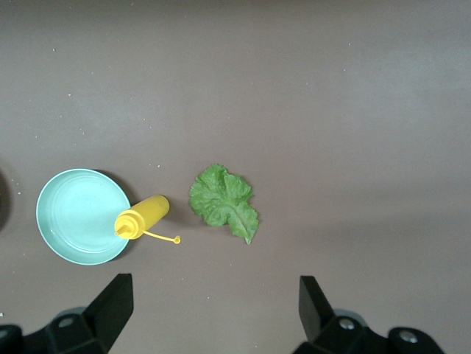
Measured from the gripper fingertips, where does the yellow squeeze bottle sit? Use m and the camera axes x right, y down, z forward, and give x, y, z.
(-0.146, 0.008, 0.266)
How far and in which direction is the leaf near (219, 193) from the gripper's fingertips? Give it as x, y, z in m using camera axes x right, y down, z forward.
(-0.024, -0.030, 0.393)
